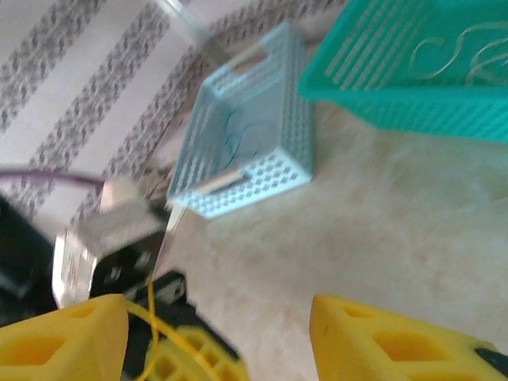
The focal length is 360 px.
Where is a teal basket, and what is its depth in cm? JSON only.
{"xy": [412, 57], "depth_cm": 43.8}
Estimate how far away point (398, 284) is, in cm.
31.1
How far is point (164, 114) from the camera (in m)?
0.844
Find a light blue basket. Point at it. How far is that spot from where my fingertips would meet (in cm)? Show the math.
Where the fingertips would meet: pixel (219, 312), depth ≈ 9.3 cm
Light blue basket: pixel (248, 146), depth ≈ 60.3 cm
Ahead = object depth - fingertip depth = 60.3 - 9.3 = 51.0 cm
Right of the fingertips ≈ 5.2 cm
Down from the fingertips ≈ -8.7 cm
Straight-line distance = sqrt(ahead^2 + right^2 + down^2) = sqrt(51.0^2 + 5.2^2 + (-8.7)^2) = 52.0 cm
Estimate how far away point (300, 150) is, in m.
0.448
